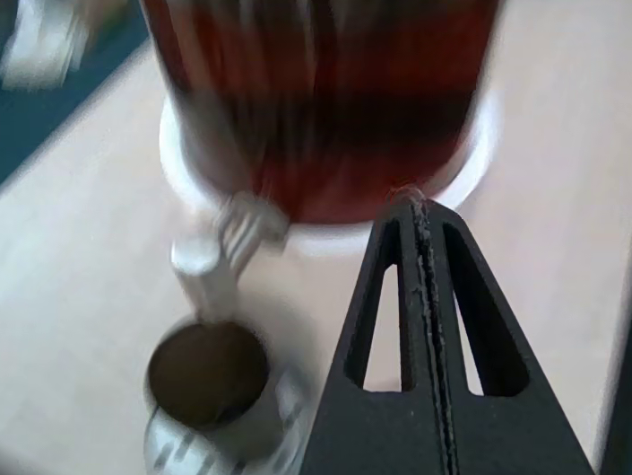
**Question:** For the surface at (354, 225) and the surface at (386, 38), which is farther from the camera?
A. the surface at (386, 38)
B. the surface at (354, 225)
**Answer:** B.

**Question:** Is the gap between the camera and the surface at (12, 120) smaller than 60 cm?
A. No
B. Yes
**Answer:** A.

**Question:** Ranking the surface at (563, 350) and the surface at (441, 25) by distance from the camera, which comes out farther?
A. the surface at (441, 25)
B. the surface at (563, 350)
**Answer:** B.

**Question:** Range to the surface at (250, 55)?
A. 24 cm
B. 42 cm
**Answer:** A.

